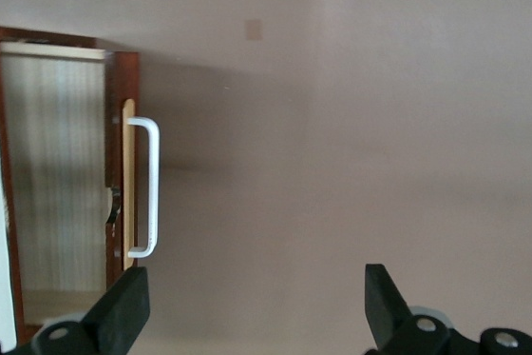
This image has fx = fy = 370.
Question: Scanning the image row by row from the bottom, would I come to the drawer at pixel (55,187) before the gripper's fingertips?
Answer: no

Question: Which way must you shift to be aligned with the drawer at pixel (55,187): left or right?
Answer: left

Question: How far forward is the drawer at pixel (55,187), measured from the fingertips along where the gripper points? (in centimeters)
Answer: roughly 28.3 cm

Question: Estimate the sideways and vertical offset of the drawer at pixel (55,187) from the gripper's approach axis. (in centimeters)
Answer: 26.4 cm left, 5.8 cm down

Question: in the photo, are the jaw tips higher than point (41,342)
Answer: yes

